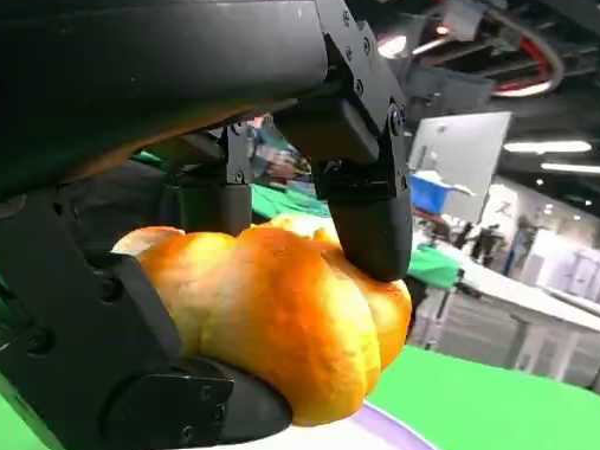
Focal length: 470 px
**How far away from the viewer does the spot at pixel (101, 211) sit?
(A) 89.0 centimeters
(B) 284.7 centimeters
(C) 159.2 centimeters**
A

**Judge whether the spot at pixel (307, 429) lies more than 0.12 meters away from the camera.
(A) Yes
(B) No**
A

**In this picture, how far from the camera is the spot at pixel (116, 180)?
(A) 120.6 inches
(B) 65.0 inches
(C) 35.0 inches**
C

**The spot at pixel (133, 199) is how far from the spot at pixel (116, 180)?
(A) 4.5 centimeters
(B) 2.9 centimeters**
A

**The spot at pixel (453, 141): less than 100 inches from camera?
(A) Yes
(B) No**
A

